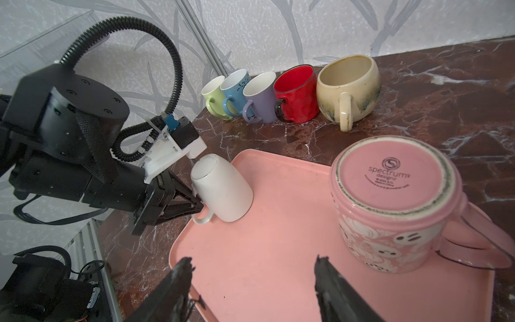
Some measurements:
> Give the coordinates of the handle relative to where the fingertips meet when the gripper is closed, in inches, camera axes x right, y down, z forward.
(-3.7, 2.2, 10.1)
